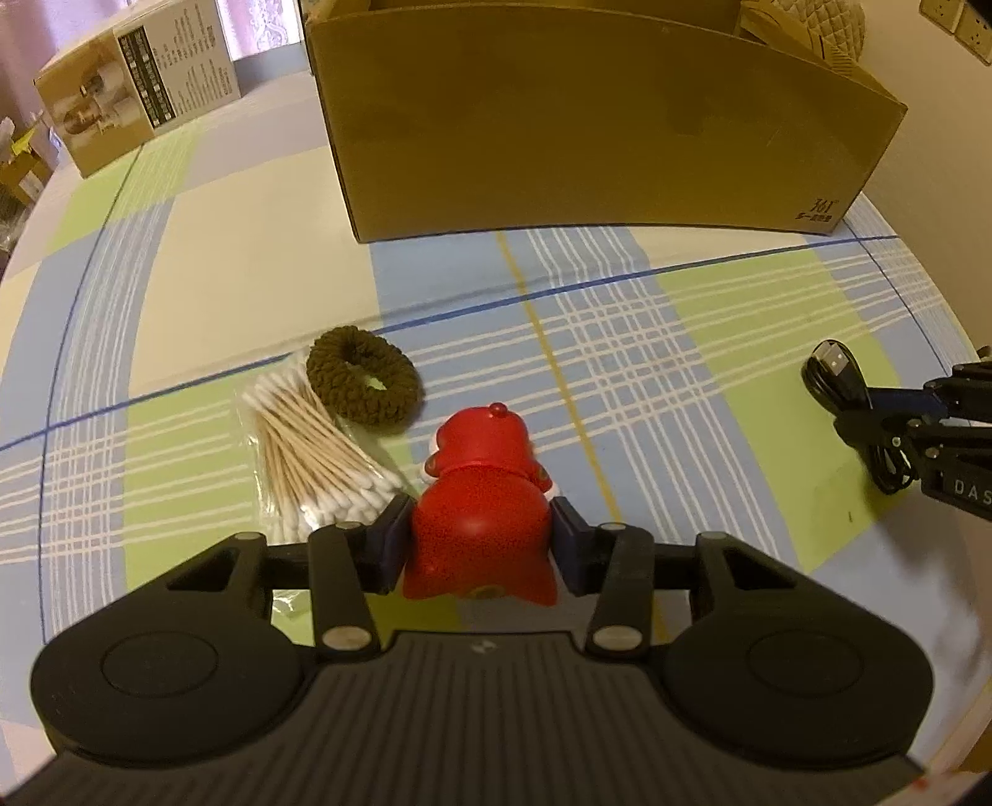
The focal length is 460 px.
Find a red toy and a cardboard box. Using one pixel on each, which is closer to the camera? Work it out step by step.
Red toy: at (483, 519), depth ≈ 12.0 cm
Cardboard box: at (466, 116), depth ≈ 17.1 cm
Comparison: 12.0 < 17.1
Closer to the camera: red toy
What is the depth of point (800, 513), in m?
0.171
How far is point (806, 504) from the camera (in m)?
0.173
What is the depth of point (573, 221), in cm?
23.9
